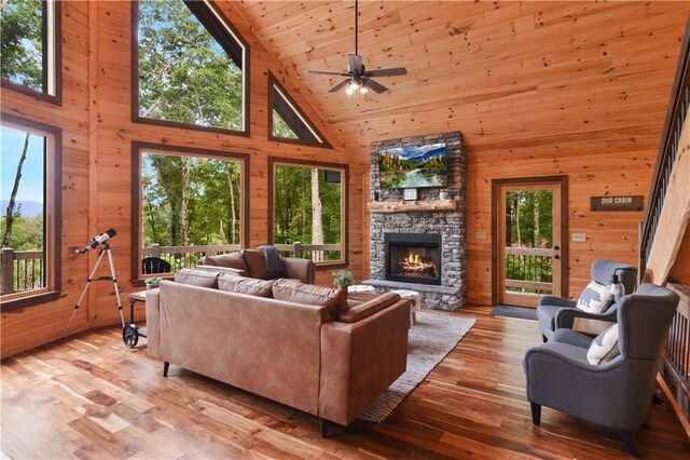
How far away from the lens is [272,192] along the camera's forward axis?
20.6ft

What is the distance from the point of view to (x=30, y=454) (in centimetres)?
217

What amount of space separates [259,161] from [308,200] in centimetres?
284

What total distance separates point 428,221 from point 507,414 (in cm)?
396

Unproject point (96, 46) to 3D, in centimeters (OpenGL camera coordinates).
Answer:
(-324, 238, -462)

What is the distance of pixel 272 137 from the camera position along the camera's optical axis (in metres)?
6.27

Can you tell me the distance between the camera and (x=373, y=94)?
579cm

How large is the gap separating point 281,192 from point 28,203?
5150 mm

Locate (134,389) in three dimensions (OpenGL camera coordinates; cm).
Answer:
(-177, -133, -298)

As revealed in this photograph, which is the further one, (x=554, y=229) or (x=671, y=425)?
(x=554, y=229)

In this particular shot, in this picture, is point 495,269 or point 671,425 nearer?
point 671,425

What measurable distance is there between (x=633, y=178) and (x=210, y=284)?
5715 mm

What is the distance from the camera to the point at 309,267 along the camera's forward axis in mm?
5605

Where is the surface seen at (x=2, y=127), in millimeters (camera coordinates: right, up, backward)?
(-3541, 1054, -3674)

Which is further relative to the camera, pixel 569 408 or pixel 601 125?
pixel 601 125

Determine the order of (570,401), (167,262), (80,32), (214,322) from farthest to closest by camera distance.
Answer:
(167,262) → (80,32) → (214,322) → (570,401)

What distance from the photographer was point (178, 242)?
8.05 meters

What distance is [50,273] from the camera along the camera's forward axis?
4145mm

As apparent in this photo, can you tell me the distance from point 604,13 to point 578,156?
2.08m

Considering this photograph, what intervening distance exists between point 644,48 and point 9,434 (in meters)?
6.73

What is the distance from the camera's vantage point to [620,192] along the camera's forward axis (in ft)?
16.7

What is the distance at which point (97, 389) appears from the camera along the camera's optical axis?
9.75 ft

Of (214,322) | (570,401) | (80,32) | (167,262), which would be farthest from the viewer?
(167,262)
